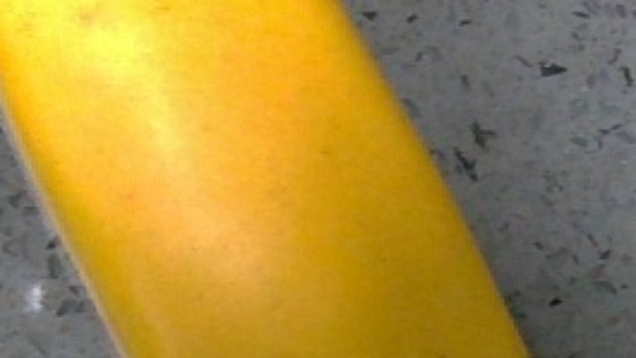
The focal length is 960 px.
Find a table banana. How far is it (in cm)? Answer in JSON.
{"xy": [260, 222], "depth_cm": 8.0}
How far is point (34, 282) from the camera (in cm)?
10.4
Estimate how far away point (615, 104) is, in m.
0.13
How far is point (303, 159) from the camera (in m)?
0.08
